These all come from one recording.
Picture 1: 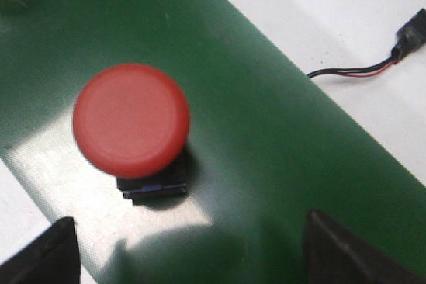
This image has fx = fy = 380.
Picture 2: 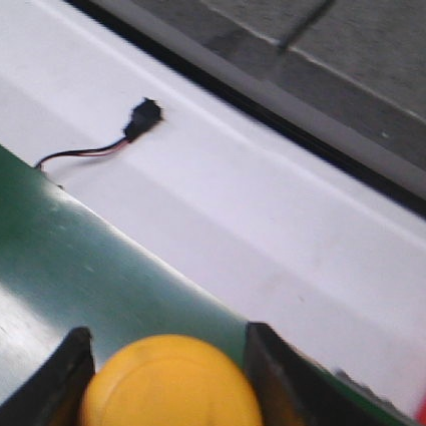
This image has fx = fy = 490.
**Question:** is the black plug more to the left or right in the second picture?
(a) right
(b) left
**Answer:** (b) left

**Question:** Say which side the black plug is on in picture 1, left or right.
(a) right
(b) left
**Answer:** (a) right

